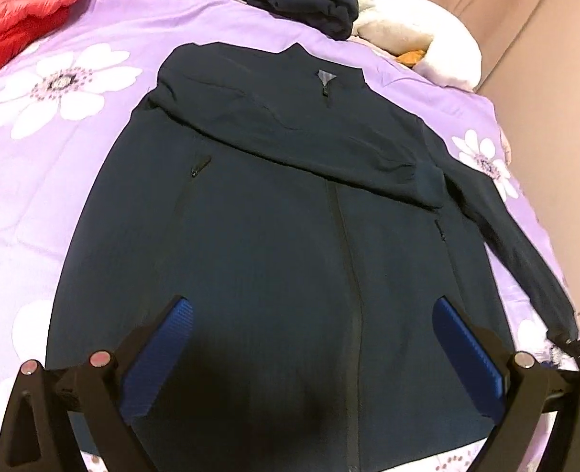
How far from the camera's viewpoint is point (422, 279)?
30.5 cm

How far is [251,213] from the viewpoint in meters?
0.284

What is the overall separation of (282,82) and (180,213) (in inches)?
12.63

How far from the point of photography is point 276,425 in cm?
18.3

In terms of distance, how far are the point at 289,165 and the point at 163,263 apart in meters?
0.190

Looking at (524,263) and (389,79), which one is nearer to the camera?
(524,263)

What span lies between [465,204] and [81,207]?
1.737 feet

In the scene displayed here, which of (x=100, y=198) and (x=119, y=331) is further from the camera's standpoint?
(x=100, y=198)

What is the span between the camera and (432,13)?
0.582 meters

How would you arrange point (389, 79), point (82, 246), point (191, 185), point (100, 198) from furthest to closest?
1. point (389, 79)
2. point (191, 185)
3. point (100, 198)
4. point (82, 246)

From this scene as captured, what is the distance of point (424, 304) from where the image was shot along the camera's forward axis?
287mm

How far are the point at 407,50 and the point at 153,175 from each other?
2.500ft

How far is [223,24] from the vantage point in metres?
0.499

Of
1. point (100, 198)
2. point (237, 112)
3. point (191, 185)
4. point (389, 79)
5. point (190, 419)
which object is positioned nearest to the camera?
point (190, 419)

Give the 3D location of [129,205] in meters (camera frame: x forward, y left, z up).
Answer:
(0.240, 0.147, 0.025)

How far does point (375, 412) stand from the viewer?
20.8cm

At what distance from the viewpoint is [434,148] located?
0.504 m

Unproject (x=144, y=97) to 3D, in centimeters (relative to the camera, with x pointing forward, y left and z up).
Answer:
(31.8, 19.3, 17.5)

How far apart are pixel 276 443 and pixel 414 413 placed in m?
0.129

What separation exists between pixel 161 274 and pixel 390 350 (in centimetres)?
20.8

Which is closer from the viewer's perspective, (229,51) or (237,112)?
(237,112)

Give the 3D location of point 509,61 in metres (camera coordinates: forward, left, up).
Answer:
(1.011, -1.140, 0.901)

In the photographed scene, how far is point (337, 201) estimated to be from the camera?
34.0 centimetres
